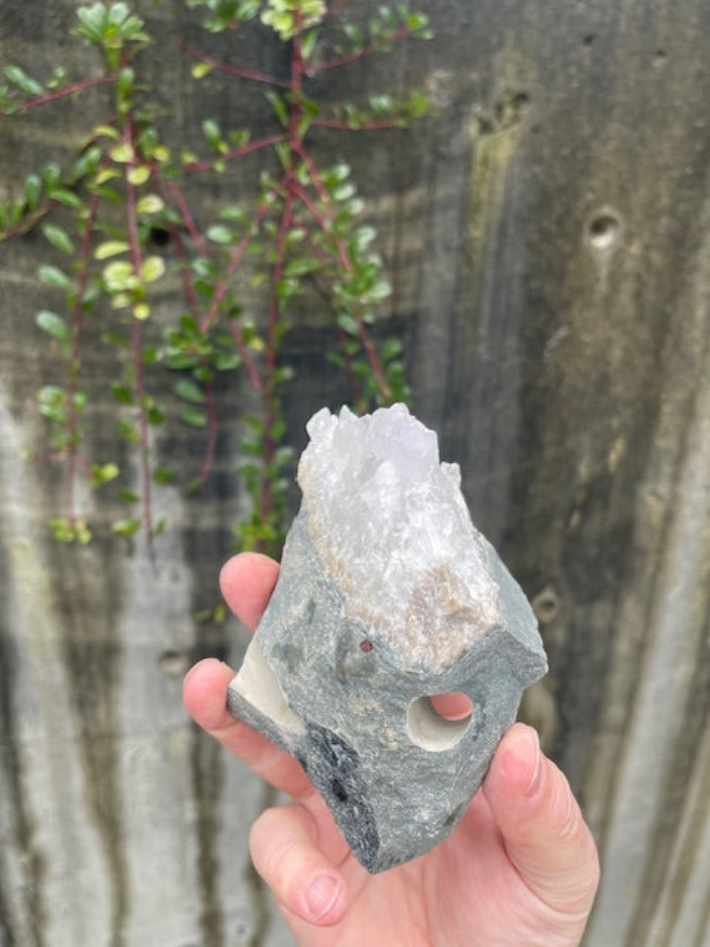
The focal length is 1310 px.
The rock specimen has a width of 3.0 in.
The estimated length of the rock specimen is 4.7 in.
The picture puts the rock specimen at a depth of 13.3 in.
